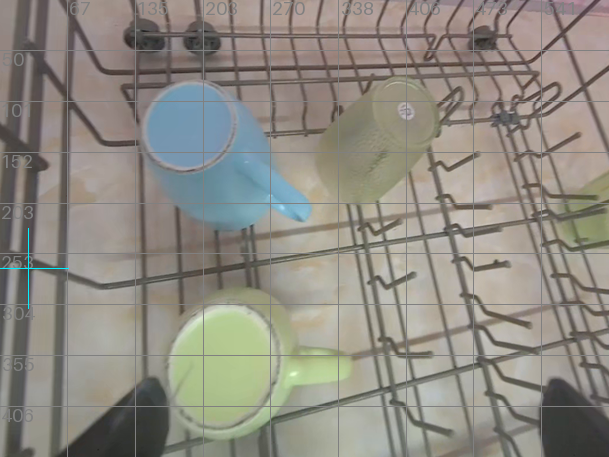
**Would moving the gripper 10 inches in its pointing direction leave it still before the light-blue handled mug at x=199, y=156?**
No

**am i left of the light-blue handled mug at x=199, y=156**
No

